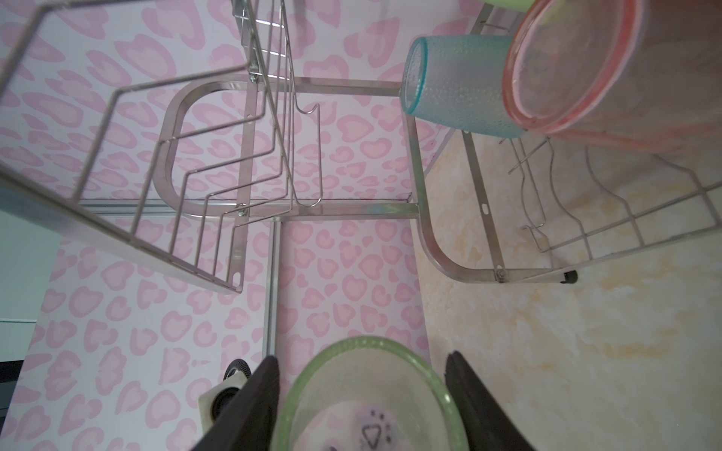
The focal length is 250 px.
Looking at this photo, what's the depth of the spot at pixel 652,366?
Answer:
I'd say 194 millimetres.
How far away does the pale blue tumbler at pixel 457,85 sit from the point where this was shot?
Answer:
Around 208 millimetres.
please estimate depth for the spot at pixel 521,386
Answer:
The camera is 324 millimetres from the spot at pixel 521,386.
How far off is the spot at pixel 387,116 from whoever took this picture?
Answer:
Somewhere near 491 millimetres.
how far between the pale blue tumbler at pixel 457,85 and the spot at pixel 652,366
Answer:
Somewhere around 255 millimetres.
